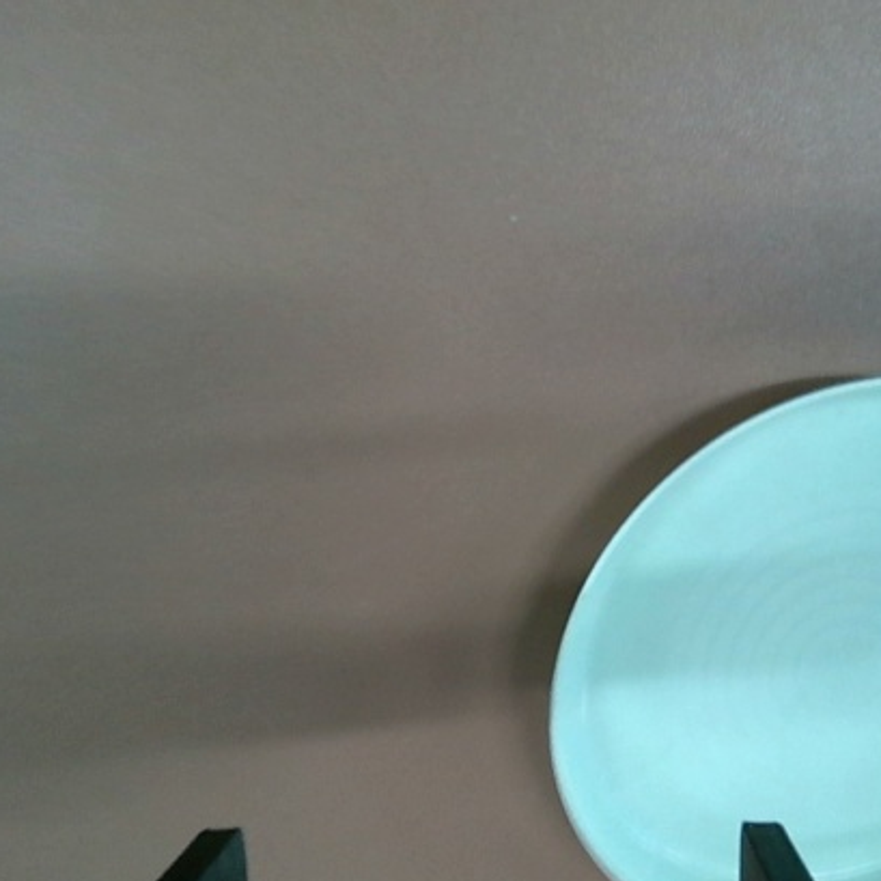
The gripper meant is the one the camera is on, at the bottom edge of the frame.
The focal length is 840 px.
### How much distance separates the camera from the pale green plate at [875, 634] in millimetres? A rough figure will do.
255 millimetres

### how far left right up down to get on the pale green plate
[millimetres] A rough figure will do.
110 millimetres right, 21 millimetres up

